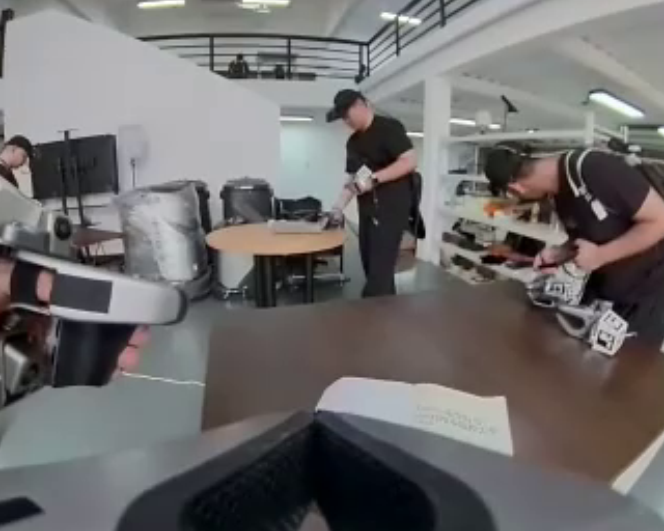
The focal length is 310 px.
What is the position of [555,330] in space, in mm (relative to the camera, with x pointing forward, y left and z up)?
(813, -659, -192)

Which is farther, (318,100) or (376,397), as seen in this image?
(318,100)

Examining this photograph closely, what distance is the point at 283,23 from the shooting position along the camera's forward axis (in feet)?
22.823

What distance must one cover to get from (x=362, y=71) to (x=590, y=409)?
6298 millimetres

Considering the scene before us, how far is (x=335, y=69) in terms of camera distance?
5.426 meters

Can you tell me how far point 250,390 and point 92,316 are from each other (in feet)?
1.647

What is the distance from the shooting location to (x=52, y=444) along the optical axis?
1.090 meters

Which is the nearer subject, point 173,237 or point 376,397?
point 376,397

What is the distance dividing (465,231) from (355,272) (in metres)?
1.513

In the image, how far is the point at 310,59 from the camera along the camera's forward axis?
17.404ft

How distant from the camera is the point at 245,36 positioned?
471.6 cm

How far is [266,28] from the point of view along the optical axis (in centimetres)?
688.1

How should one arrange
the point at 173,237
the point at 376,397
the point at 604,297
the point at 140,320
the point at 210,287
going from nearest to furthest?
the point at 140,320, the point at 376,397, the point at 604,297, the point at 173,237, the point at 210,287

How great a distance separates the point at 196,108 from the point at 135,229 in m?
2.059

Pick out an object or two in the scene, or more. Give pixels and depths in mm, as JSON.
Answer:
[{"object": "open book", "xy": [418, 413], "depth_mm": 495}]

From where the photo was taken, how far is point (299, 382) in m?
0.629

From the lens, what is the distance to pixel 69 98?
9.704 feet

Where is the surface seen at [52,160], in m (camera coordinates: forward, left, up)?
(2.953, 3.453, 1.313)
